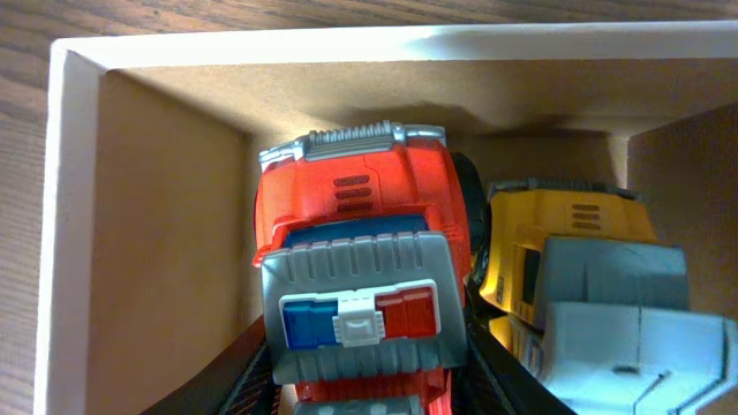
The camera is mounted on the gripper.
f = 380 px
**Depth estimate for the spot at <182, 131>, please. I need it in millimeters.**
Depth: 137 millimeters.

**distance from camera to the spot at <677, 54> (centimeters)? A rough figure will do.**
Roughly 8 centimeters from the viewpoint.

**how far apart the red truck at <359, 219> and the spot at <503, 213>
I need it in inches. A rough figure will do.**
About 3 inches, straight-line.

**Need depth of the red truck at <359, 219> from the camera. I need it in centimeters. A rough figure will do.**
The camera is 9 centimeters from the red truck at <359, 219>.

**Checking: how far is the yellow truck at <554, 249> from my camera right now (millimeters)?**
About 106 millimeters.

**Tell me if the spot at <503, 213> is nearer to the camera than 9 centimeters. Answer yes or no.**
no

